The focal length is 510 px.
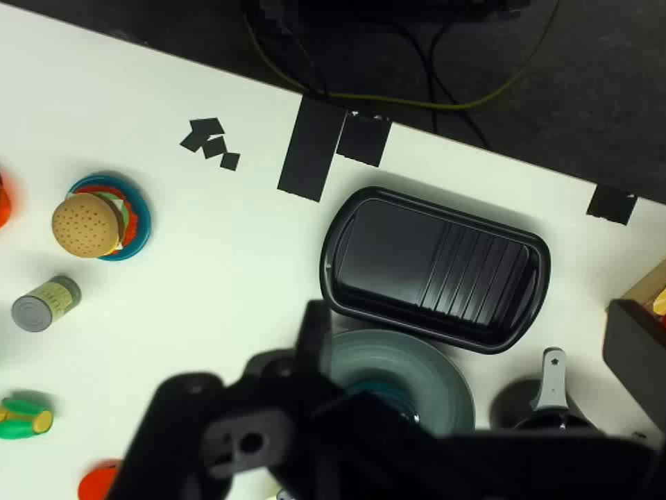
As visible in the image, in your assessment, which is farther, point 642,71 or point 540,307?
point 642,71

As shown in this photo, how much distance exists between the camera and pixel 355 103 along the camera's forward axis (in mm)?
1347

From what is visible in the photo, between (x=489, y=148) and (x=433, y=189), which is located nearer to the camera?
(x=433, y=189)

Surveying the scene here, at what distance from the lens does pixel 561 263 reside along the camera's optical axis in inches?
22.93

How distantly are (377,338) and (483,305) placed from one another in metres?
0.13

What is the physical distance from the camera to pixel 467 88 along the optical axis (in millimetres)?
1312

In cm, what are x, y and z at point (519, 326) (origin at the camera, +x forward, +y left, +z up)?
(57.8, -21.7, -8.9)

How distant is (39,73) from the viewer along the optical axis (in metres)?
0.56

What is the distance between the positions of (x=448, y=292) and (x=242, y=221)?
0.839 feet

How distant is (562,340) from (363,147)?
1.112 ft

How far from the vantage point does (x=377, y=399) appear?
3.84 inches

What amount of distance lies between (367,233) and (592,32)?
105.0 cm

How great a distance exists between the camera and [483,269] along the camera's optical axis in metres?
0.58

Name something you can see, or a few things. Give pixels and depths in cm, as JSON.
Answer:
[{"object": "toy burger", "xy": [87, 226], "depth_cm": 54.3}, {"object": "grill pan", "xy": [431, 267], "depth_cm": 59.0}]

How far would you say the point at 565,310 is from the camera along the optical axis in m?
0.60

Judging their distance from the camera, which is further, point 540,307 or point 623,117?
point 623,117

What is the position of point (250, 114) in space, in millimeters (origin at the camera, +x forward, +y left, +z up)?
(563, 90, 148)

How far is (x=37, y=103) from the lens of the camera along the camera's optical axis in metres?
0.57
